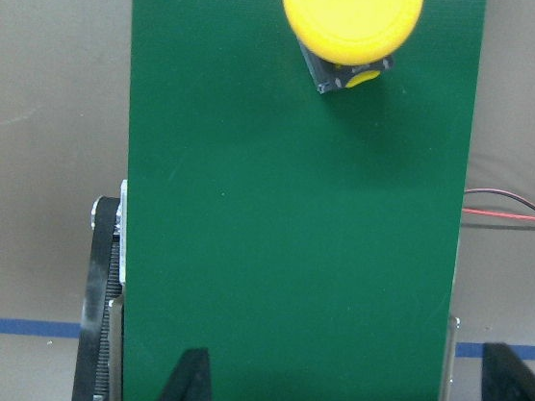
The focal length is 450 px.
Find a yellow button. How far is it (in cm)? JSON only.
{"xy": [353, 2], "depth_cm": 13.0}
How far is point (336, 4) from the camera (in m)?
0.13
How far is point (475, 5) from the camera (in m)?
0.19
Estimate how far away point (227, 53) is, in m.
0.19
